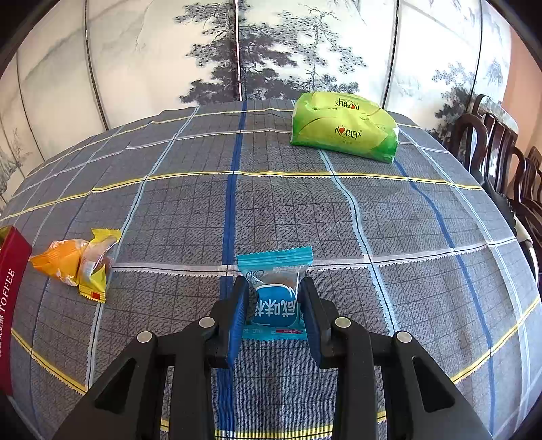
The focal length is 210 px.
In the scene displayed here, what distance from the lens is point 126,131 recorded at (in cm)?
34.0

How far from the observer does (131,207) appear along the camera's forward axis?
17.8 cm

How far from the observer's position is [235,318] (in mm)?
81

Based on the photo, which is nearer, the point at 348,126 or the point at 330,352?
the point at 330,352

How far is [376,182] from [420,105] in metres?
0.726

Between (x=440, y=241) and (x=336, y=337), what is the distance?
16.2 centimetres

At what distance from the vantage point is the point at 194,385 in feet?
0.149

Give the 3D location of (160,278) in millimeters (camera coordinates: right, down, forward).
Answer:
(-79, 35, 131)

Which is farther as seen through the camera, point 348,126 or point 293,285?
point 348,126

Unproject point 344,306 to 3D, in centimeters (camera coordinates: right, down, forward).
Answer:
(4.6, 4.9, 12.1)

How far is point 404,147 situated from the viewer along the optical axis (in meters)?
0.272

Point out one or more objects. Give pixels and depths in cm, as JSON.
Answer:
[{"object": "tablecloth", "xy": [305, 210], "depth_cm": 17.2}, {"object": "teal packet", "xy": [275, 298], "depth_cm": 10.3}]

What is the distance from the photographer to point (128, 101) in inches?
17.87

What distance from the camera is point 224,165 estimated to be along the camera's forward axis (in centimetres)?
21.9

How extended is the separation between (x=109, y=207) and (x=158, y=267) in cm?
11.8

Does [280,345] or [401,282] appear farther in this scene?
[401,282]

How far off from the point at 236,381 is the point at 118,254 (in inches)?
5.45

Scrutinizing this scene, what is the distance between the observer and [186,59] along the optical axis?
390 millimetres
